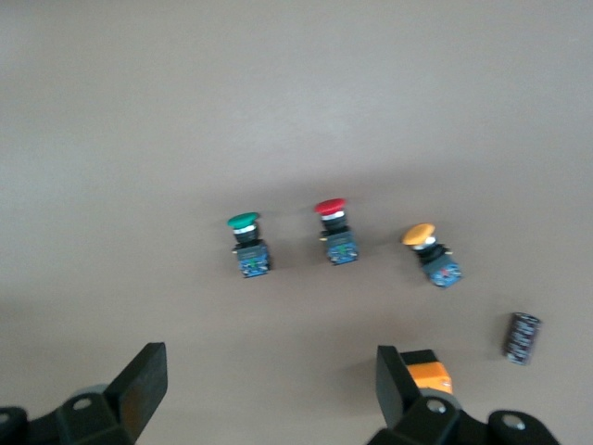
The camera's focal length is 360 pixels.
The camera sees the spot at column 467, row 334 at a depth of 19 inches.
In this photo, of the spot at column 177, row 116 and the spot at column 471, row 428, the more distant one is the spot at column 177, row 116.
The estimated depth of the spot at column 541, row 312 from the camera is 19 inches.
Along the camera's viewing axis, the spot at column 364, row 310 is 19 inches out.
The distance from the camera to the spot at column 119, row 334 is 20 inches.
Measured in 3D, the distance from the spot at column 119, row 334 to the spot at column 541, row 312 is 23 inches.
